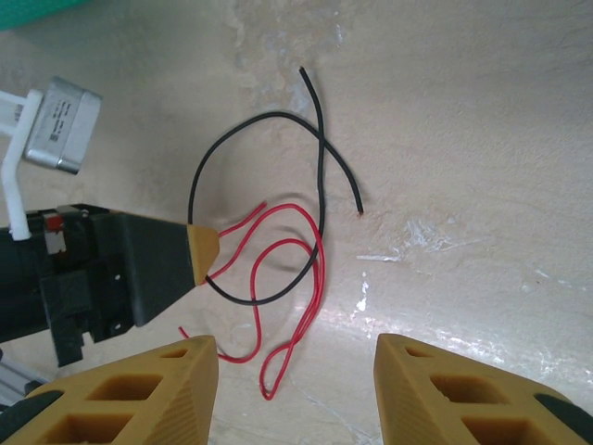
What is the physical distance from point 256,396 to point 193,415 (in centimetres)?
22.8

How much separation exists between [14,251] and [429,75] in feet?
0.71

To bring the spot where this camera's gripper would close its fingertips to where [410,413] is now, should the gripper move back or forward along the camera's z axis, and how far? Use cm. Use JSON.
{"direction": "back", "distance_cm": 2.6}

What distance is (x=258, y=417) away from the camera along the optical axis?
11.21 inches

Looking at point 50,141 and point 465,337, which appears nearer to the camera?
point 50,141

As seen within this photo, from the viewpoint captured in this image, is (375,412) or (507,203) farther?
(375,412)

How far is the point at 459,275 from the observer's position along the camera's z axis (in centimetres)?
19.7

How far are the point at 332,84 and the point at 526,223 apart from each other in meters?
0.13

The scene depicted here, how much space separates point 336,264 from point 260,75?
13.1 centimetres

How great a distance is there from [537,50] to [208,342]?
187 mm

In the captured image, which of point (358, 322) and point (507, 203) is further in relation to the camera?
point (358, 322)

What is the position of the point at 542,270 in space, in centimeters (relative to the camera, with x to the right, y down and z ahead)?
(12.2, 2.5, 17.8)

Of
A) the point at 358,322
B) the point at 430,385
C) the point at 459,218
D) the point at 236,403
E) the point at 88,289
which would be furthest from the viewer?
the point at 236,403

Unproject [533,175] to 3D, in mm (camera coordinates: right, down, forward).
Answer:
(115, -21, 174)

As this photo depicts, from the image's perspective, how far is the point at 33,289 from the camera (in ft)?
0.54

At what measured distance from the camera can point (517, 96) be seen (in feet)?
0.56

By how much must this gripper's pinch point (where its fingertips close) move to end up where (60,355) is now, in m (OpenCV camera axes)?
(-0.102, 0.025, 0.063)

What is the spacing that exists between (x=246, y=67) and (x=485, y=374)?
22.4 cm

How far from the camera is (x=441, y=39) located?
0.601 ft

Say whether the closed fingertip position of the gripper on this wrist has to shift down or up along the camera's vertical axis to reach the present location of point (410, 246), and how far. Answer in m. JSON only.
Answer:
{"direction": "up", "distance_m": 0.019}

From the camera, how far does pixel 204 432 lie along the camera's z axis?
0.08 metres

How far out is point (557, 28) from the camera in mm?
161

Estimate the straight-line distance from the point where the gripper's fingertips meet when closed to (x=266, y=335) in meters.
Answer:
0.18

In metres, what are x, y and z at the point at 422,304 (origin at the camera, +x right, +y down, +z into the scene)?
(0.074, 0.048, 0.209)

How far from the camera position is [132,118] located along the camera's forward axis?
0.978ft

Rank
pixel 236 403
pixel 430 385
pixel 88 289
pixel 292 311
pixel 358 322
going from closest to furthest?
pixel 430 385 → pixel 88 289 → pixel 358 322 → pixel 292 311 → pixel 236 403

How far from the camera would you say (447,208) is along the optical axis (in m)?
0.19
